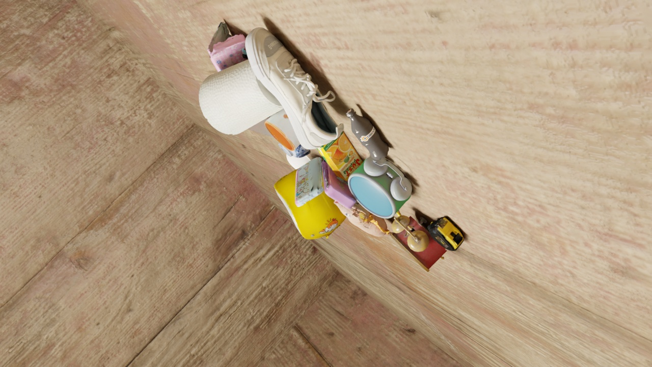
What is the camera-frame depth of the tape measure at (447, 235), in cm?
95.0
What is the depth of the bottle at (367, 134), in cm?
83.5
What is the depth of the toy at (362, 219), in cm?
116.7
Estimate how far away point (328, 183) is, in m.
1.053
